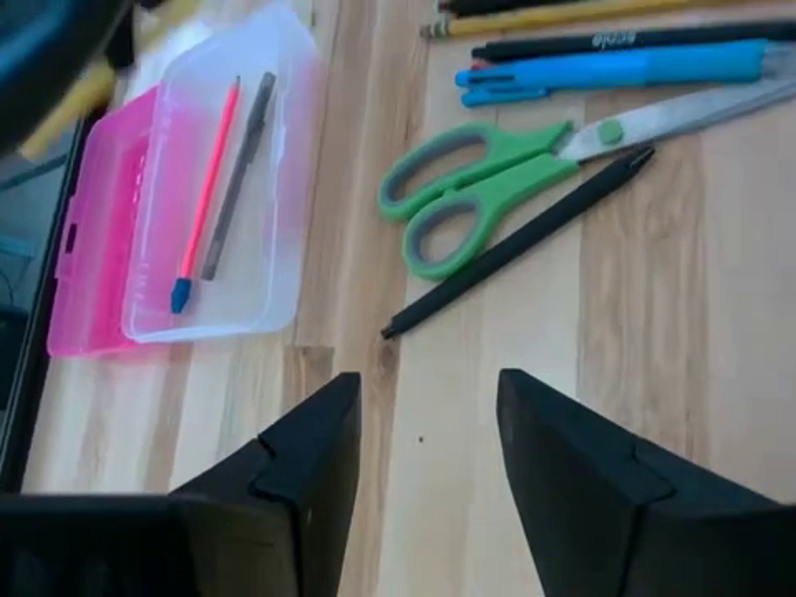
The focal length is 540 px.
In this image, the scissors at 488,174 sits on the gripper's right.
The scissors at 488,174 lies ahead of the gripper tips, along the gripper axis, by 0.166 metres.
